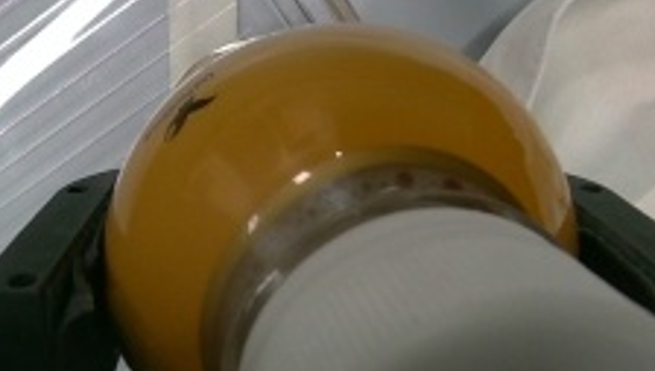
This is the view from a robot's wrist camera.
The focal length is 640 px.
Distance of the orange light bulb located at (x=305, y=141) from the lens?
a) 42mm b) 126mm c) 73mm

c)

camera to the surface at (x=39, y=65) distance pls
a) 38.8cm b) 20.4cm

b)

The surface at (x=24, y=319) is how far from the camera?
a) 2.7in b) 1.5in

a)

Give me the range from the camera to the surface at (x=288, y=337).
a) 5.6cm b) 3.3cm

a)

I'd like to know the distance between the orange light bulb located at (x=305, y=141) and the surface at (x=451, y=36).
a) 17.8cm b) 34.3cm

a)

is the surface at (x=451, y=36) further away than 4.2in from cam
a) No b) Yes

b)

